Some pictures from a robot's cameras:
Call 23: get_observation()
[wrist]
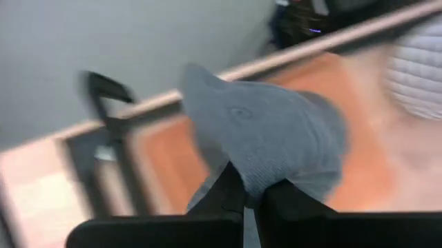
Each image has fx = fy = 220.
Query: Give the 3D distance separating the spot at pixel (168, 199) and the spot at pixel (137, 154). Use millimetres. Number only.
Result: 76
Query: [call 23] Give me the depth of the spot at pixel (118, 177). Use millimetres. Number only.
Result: 284
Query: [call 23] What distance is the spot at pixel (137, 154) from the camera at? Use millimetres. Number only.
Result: 278
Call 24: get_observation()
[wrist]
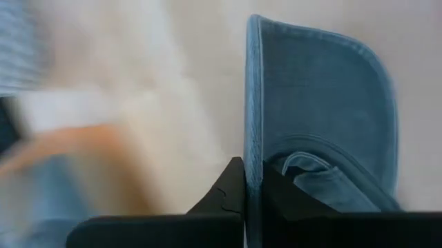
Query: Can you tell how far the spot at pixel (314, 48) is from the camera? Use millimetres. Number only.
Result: 148
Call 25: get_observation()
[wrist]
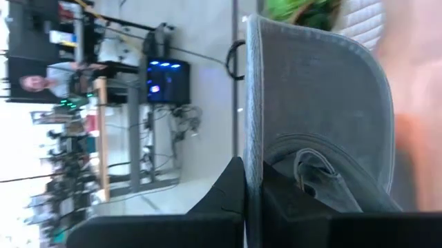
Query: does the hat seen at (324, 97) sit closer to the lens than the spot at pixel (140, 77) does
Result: Yep
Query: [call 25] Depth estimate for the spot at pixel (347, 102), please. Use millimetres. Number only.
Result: 152
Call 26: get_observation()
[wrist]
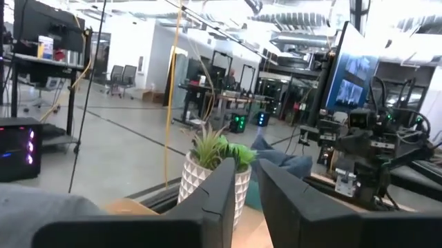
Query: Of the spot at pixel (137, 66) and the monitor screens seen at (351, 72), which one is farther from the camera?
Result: spot at pixel (137, 66)
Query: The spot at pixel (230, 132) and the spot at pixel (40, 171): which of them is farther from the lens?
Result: spot at pixel (230, 132)
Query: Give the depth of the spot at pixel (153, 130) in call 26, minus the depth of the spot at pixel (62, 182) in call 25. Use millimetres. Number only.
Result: 1244
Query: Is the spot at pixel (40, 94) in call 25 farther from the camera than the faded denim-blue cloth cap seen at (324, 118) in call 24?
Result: Yep
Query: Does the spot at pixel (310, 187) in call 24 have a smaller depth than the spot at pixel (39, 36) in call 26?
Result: Yep
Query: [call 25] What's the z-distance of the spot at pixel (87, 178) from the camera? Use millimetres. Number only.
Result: 2562
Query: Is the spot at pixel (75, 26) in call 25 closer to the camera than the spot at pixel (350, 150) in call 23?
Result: Nope
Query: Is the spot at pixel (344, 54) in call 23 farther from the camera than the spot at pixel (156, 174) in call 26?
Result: Nope
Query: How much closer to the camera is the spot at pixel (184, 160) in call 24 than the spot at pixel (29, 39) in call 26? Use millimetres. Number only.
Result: 1814
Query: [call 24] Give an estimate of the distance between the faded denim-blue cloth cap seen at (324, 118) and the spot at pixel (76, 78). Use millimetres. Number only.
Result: 273
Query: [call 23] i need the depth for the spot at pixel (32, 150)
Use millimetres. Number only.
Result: 308
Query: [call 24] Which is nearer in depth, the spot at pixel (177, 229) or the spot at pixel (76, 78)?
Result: spot at pixel (177, 229)
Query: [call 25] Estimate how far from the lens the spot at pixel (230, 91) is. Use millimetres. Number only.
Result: 1926
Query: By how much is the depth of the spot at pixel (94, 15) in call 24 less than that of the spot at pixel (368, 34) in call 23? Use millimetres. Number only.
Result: 72
